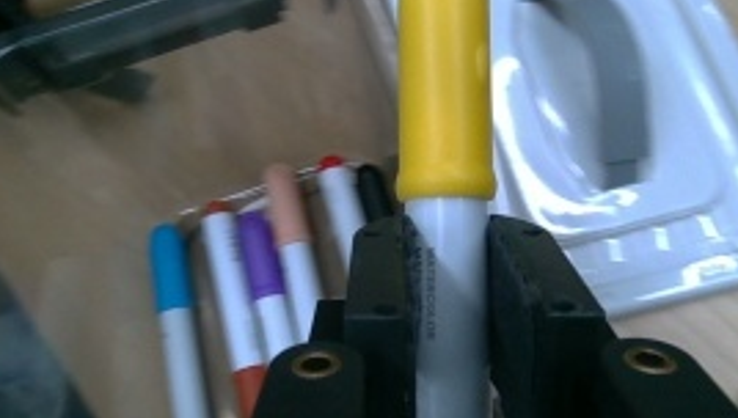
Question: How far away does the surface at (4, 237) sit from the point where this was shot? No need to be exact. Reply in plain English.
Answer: Depth: 9 inches.

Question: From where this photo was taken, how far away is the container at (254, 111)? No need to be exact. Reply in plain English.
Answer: Close to 11 inches.

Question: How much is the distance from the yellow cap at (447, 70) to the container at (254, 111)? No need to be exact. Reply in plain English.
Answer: Roughly 7 inches in a straight line.

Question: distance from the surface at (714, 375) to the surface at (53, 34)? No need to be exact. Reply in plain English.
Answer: Around 12 inches, point to point.

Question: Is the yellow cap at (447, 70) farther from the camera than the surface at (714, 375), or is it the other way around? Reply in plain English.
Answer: The surface at (714, 375) is further away.

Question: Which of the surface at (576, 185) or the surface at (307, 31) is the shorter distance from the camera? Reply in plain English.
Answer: Closer: the surface at (307, 31)

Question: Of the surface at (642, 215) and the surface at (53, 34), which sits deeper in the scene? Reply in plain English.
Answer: The surface at (642, 215), I'd say.

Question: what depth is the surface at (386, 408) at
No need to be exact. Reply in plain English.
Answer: 3 inches.

